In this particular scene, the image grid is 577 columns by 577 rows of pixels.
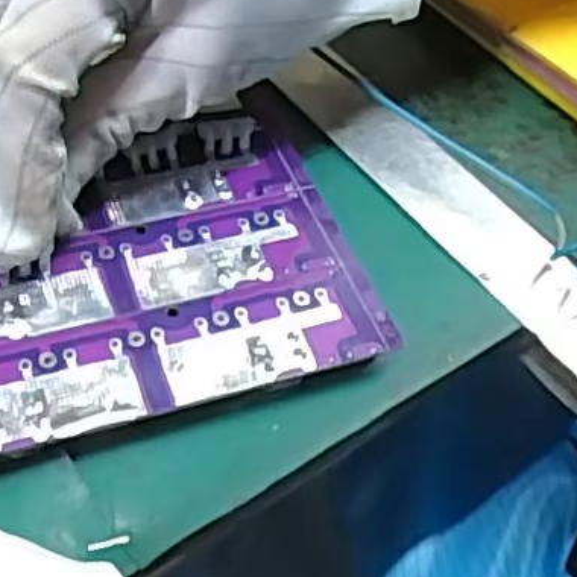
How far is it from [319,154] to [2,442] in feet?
0.449

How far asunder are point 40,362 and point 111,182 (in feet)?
0.200

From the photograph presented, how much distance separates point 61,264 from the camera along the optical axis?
0.221 meters

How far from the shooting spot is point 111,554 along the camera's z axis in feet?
0.637

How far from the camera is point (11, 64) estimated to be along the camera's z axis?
185 mm

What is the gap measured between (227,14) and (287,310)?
7.6 centimetres

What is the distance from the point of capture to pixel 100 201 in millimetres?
236

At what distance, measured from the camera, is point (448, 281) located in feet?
0.824

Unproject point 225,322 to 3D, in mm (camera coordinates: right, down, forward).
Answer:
(-16, 8, 220)

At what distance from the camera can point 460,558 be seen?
363 millimetres

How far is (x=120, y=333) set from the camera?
0.212 m

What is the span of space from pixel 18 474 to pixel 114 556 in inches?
1.15

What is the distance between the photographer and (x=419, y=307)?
0.244 metres

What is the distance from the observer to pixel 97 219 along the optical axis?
0.760 feet

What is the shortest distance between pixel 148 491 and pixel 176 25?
11.2 cm

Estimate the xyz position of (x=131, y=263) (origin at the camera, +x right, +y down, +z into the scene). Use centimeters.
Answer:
(-4.2, -0.7, 22.5)

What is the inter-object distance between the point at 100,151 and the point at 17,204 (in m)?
0.029

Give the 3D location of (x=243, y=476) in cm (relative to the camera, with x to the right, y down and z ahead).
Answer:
(-1.1, 4.4, 20.8)
